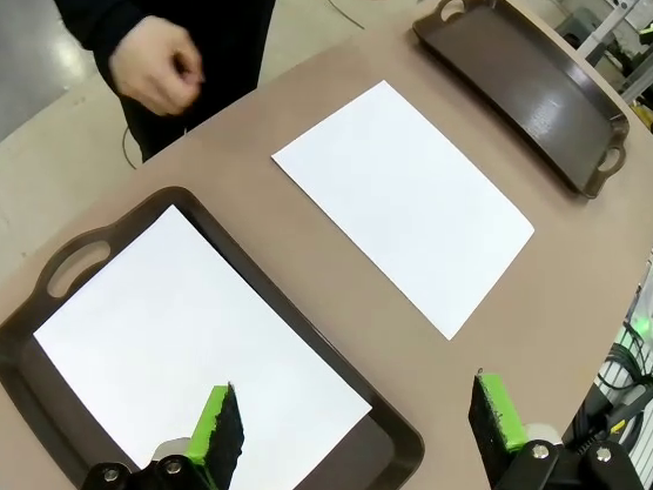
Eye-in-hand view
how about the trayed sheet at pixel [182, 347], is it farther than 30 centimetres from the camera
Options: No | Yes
Yes
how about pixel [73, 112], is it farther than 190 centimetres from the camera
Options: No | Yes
No
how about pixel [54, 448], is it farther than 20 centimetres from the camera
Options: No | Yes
Yes
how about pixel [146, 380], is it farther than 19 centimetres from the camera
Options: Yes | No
Yes
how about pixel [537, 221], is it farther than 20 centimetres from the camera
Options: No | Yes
Yes
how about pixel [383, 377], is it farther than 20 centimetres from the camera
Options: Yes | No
Yes
